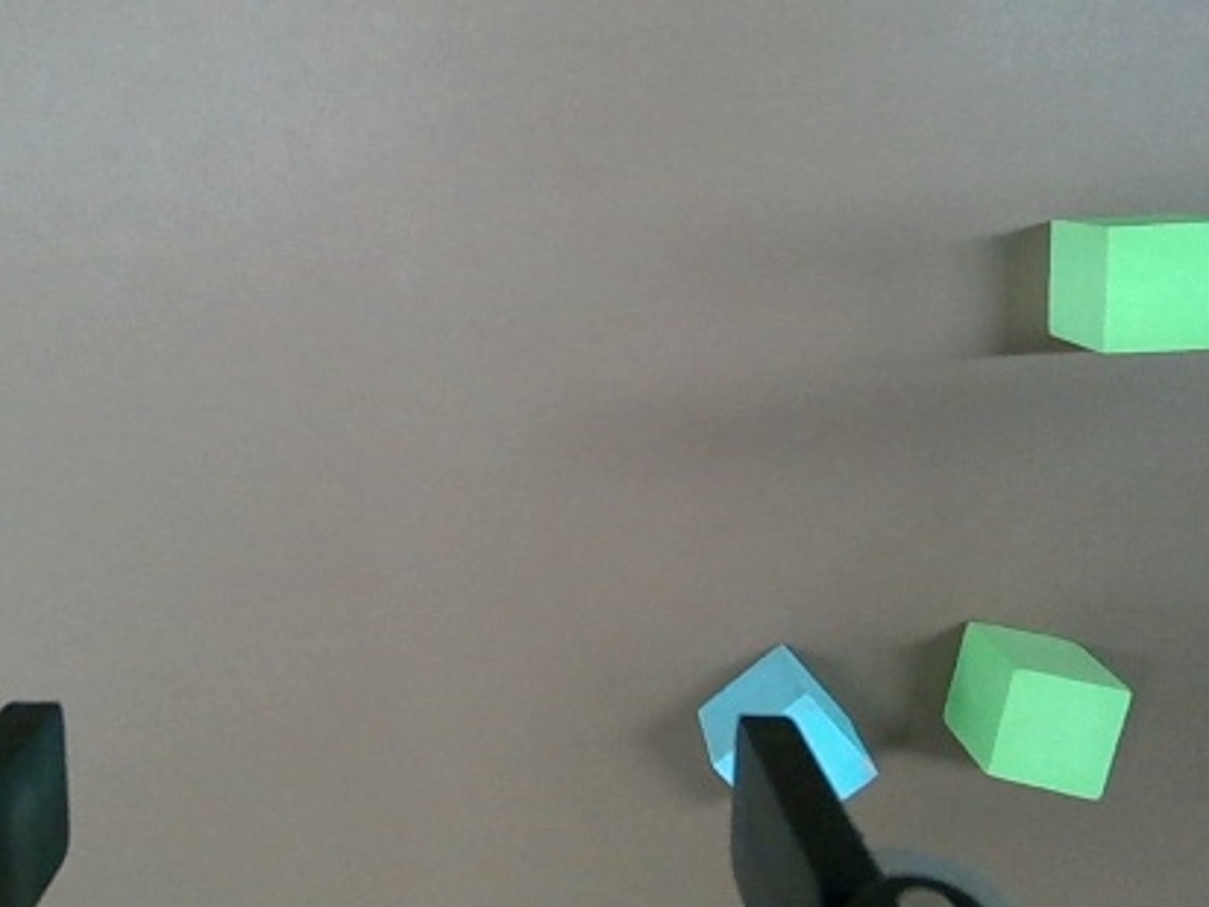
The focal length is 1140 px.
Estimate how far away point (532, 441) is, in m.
0.611
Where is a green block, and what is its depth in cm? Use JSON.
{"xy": [1034, 708], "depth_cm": 56.2}
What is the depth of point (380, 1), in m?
0.578
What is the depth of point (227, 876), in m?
0.661
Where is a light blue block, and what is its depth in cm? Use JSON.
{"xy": [779, 688], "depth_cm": 58.7}
